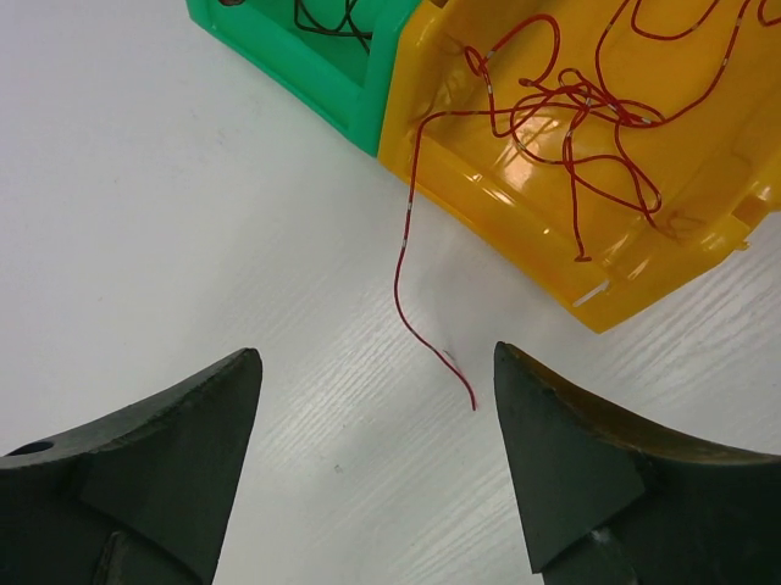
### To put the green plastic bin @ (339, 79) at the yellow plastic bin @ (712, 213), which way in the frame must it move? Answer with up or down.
down

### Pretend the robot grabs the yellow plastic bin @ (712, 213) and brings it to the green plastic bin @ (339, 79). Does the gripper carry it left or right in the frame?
left

